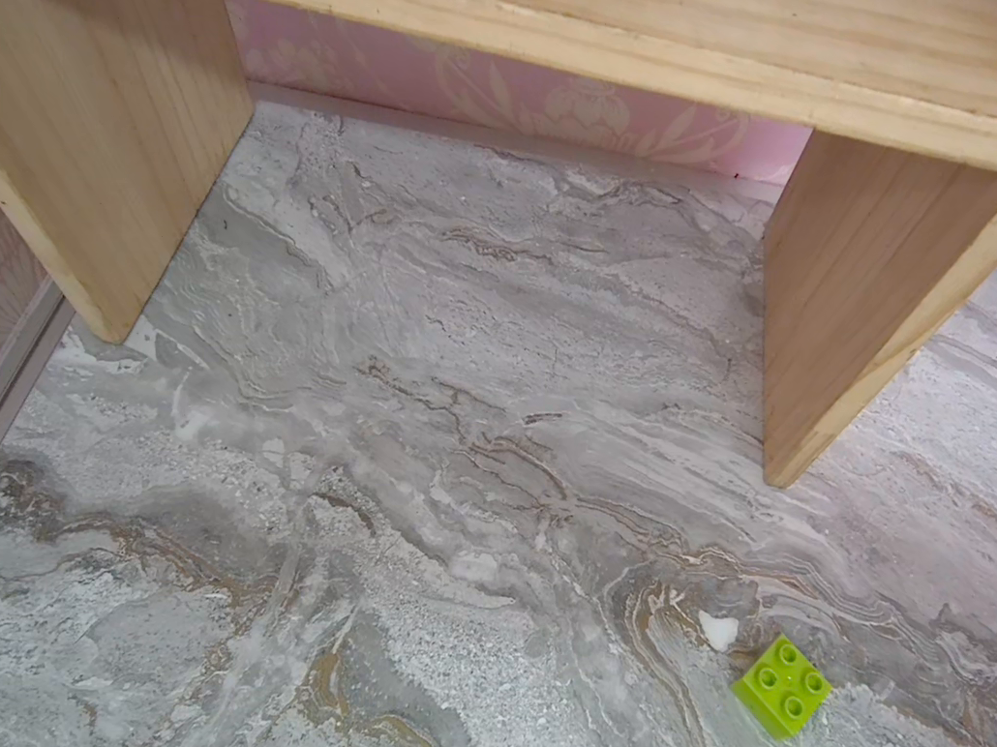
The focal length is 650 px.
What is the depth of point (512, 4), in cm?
18.7
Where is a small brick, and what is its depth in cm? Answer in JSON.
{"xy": [783, 689], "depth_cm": 30.8}
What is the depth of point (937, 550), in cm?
37.5
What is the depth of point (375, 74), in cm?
49.2
